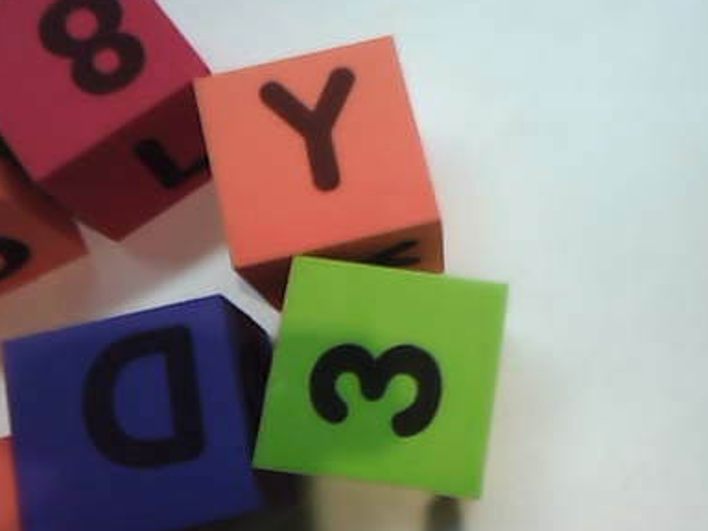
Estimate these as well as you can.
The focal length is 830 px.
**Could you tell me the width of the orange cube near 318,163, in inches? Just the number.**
2.0

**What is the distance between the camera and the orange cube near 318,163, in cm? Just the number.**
20.2

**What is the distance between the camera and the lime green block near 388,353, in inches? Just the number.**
7.5

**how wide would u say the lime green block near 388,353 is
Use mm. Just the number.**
50

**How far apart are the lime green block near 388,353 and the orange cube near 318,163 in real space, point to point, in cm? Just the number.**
5.0

